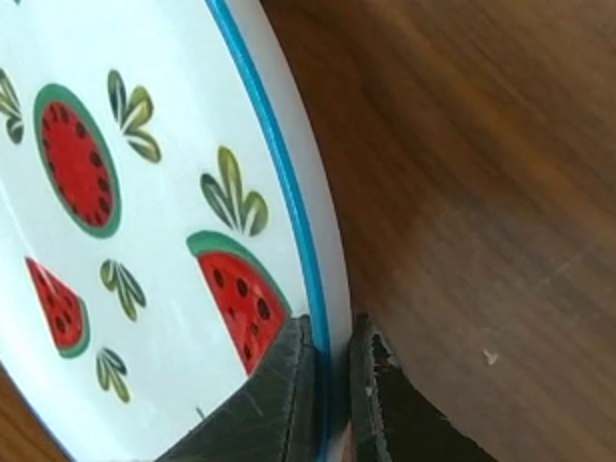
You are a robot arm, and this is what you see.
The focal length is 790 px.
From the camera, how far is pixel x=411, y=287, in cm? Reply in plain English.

Looking through the camera, pixel x=411, y=287 is about 23.7cm away.

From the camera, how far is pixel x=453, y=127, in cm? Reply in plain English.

Looking through the camera, pixel x=453, y=127 is about 21.9cm away.

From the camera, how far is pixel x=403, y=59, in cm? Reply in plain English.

Looking through the camera, pixel x=403, y=59 is about 21.7cm away.

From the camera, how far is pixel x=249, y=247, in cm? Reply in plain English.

Looking through the camera, pixel x=249, y=247 is about 15.5cm away.

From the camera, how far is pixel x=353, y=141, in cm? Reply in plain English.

Looking through the camera, pixel x=353, y=141 is about 22.9cm away.

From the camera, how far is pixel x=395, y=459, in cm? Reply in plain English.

Looking through the camera, pixel x=395, y=459 is about 8.0cm away.

